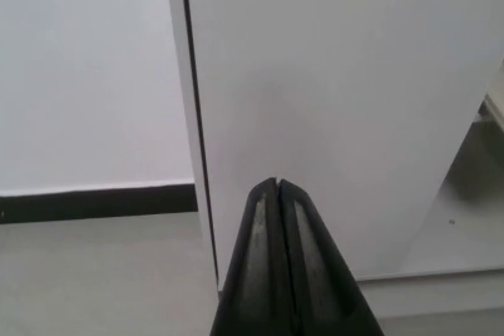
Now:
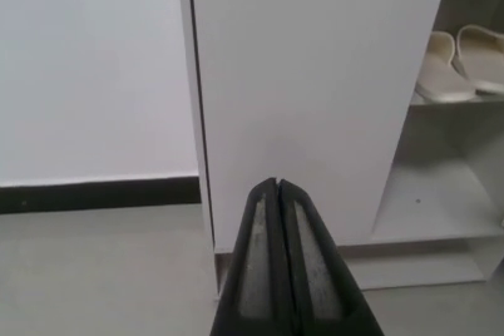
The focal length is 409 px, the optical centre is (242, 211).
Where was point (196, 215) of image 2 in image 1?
[193, 224]
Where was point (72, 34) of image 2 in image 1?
[42, 25]
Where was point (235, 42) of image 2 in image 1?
[244, 61]
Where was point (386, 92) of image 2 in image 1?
[443, 120]
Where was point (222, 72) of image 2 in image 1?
[227, 99]
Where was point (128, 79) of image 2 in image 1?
[114, 78]
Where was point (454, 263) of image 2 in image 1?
[490, 288]
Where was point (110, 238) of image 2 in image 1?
[101, 256]
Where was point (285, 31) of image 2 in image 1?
[314, 47]
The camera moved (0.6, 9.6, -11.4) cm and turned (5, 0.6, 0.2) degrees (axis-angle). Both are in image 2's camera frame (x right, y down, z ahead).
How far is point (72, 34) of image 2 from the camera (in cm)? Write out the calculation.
Match in image 1: (42, 25)
Lens distortion: small
With the camera's turn undone = (42, 25) rotated by (-5, -0.6, -0.2) degrees = (43, 66)
Shift in y = 66 − 34 = 32 px
Pixels from centre = 66 − 211 = -145 px
Depth = (focal length × move down − pixels from centre × move ahead) / shift = (409 × 9.6 − (-145) × (-11.4)) / 32 = (3926.4 − 1653) / 32 = 2273.4 / 32 = 71.0 cm
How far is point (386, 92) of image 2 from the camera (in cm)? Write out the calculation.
Match in image 1: (443, 120)
Lens distortion: small
With the camera's turn undone = (443, 120) rotated by (-5, -0.6, -0.2) degrees = (434, 157)
Shift in y = 157 − 92 = 65 px
Pixels from centre = 157 − 211 = -54 px
Depth = (focal length × move down − pixels from centre × move ahead) / shift = (409 × 9.6 − (-54) × (-11.4)) / 65 = (3926.4 − 615.6) / 65 = 3310.8 / 65 = 50.9 cm
